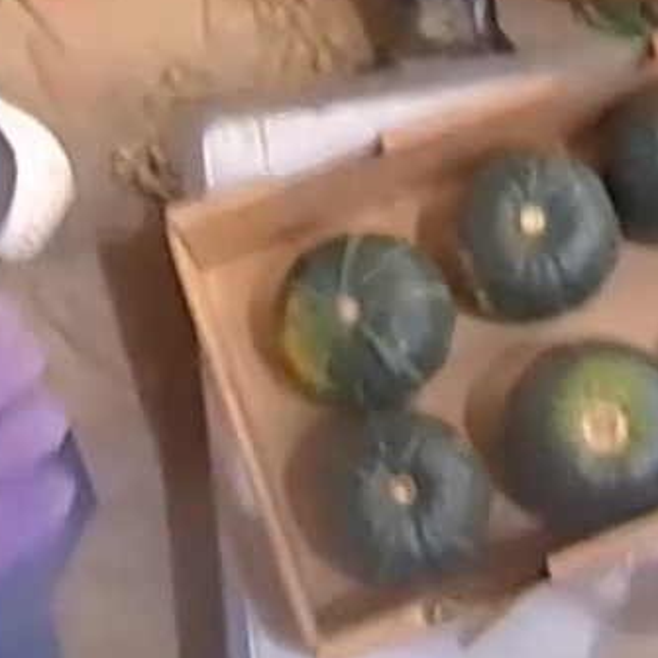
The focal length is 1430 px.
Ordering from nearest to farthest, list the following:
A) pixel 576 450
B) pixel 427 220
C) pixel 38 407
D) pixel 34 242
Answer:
pixel 38 407, pixel 576 450, pixel 427 220, pixel 34 242

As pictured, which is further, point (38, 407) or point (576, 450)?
point (576, 450)

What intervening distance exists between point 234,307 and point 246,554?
0.124 metres

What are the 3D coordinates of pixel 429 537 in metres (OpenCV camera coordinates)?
(0.045, 0.092, 0.634)

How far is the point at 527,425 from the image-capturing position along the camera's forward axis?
0.647 meters

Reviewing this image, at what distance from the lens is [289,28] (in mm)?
856

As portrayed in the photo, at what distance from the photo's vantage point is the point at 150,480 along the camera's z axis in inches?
31.23

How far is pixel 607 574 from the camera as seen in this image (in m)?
0.662

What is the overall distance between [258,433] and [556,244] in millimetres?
174

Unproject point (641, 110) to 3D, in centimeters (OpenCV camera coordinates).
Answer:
(15.1, -10.5, 67.8)

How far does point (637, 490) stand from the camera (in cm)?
63.2

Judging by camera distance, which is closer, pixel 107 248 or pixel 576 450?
pixel 576 450

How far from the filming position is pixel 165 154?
0.837 meters

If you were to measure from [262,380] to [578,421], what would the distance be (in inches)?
6.58

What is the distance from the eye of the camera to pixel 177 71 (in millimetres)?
853

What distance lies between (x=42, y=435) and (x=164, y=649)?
0.365 meters

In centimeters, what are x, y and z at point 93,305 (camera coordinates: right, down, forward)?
(-13.3, -1.4, 81.9)

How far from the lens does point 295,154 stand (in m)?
0.742

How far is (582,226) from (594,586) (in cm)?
16.8

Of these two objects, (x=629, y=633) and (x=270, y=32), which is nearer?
(x=629, y=633)

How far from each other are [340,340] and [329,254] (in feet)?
0.136

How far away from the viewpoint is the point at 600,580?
0.661m

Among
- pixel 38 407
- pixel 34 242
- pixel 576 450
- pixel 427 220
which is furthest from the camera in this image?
pixel 34 242
